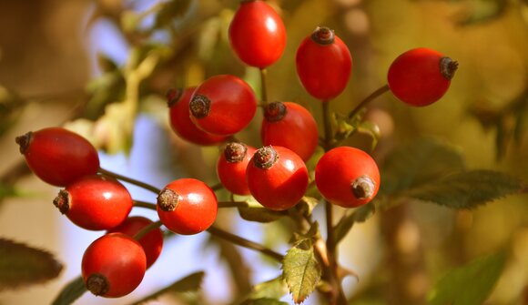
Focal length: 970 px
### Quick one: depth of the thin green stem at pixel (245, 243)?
Around 229 millimetres

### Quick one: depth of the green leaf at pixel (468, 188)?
Around 238 millimetres

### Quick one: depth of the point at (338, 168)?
Around 201 millimetres

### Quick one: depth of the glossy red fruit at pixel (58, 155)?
Around 216 millimetres

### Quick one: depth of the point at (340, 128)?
Around 223 millimetres

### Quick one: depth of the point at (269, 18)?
Around 229 millimetres

